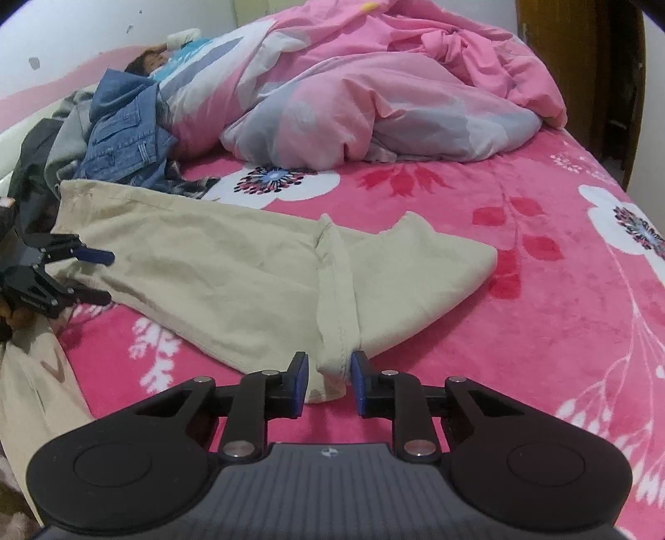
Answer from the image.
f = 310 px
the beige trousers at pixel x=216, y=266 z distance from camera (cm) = 27.5
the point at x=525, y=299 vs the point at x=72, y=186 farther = point at x=72, y=186
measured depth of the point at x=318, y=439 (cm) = 16.5
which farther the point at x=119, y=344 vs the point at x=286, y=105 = point at x=286, y=105
